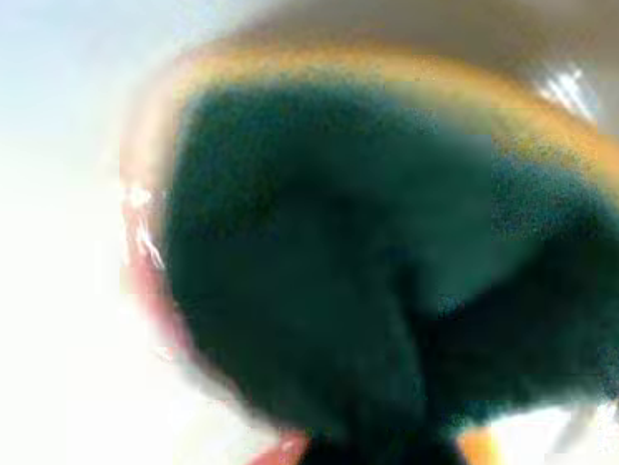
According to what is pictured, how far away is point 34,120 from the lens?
75 millimetres

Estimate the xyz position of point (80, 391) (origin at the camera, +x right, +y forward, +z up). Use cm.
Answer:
(-3.6, 9.2, -2.5)

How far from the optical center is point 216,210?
8.8 centimetres

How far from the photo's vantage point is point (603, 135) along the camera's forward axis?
0.348 ft

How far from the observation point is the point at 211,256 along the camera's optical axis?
0.295 ft

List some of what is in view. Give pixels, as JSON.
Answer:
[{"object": "sponge", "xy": [419, 256]}]

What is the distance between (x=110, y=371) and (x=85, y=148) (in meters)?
0.036

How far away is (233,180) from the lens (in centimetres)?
8.6

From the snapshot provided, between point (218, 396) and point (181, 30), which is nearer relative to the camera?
point (181, 30)

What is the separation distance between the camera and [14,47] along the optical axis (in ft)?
0.235

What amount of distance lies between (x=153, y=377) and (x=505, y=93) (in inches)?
3.11

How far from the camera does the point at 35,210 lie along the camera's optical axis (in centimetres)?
7.9

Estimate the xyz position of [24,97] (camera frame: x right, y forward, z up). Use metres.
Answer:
(-0.036, 0.074, 0.017)

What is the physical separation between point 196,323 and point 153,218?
0.063 feet

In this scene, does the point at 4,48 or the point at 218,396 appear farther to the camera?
the point at 218,396

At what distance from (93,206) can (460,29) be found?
64 mm

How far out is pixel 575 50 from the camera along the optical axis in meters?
0.096
